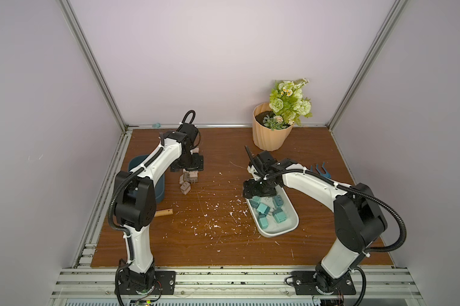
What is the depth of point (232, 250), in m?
0.82
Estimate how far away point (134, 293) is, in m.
0.73
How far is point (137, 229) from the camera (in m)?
0.54
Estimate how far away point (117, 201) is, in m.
0.53
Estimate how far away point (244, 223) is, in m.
0.89
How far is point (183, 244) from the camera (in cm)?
84.3
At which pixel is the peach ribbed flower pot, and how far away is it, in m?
(265, 138), 1.031 m
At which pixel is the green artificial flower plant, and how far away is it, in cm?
(287, 102), 94.4 cm
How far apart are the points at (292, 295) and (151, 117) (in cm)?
104.1
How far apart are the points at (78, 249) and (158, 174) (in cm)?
60.6
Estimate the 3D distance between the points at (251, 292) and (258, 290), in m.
0.03
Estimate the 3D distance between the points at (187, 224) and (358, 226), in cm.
60.8
